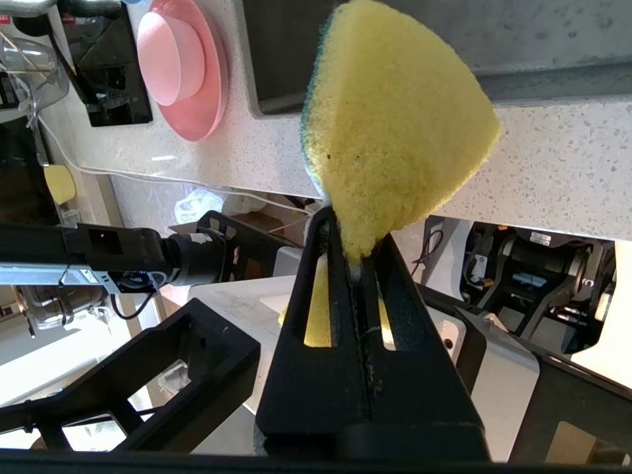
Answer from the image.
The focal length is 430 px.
Which is farther away in this picture, the spot at pixel column 532, row 399 or the spot at pixel column 28, row 106? spot at pixel column 28, row 106
Given the spot at pixel column 129, row 360 and the spot at pixel column 223, row 117, return the one farther from the camera. spot at pixel column 223, row 117
i need the depth for the spot at pixel column 530, row 57
(Unit: millimetres) Number only. 485
Relative to the camera, is the spot at pixel column 10, row 30 farther off than the spot at pixel column 229, row 151? yes
What's the spatial distance between the spot at pixel column 532, row 399 and the spot at pixel column 28, row 106, in millimetres? Number only. 1237
How much is the distance from the spot at pixel column 10, row 30 to the spot at pixel column 129, row 360, in millimetres? Number only. 968
how far between the spot at pixel column 530, row 57 and the spot at pixel column 229, row 151
(Unit: millimetres) Number only. 400
